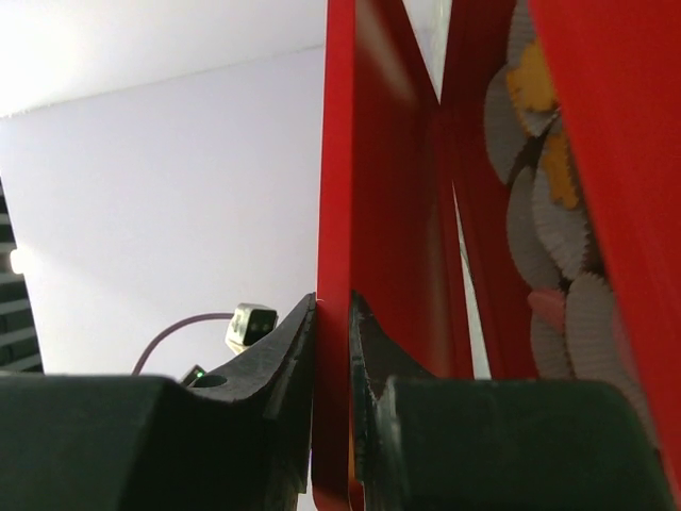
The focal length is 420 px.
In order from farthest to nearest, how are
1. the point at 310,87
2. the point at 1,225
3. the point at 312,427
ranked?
the point at 1,225 > the point at 310,87 > the point at 312,427

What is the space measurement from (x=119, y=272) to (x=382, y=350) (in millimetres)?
858

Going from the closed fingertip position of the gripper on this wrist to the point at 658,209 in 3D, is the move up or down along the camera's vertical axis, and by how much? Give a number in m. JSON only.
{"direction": "up", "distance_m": 0.030}

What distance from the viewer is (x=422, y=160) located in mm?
270

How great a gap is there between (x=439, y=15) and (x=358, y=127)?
1.750 feet

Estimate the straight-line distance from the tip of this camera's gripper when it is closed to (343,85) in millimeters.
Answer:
79

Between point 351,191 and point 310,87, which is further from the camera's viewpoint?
point 310,87

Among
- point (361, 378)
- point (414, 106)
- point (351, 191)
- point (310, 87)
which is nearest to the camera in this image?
point (361, 378)

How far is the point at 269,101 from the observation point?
76.5 centimetres

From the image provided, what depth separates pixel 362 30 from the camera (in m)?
0.169

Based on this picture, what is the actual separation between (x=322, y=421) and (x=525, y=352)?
208 millimetres

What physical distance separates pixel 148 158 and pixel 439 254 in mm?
708

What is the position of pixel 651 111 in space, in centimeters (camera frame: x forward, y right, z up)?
(10.6, 7.8, 3.6)

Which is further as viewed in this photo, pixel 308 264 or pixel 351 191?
pixel 308 264

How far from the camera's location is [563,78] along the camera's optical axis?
0.113 metres

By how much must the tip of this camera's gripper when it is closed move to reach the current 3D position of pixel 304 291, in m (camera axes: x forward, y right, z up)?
(0.627, -0.075, -0.052)

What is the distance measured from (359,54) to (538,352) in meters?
0.218

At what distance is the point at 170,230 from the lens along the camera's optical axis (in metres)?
0.801

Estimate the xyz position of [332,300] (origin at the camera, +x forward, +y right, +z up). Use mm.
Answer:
(129, -5, -15)

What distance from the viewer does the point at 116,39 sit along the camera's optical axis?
0.625 m

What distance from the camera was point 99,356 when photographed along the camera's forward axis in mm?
833

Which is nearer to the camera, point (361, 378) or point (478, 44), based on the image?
point (361, 378)

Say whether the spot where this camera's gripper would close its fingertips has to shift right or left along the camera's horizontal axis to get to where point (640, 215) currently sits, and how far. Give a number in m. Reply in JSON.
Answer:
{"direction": "right", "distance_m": 0.080}

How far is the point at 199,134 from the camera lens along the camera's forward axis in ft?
2.568

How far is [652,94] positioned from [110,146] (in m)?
0.899

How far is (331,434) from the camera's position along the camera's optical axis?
0.376 ft

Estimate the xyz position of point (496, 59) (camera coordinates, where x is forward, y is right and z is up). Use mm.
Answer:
(291, 104, 137)
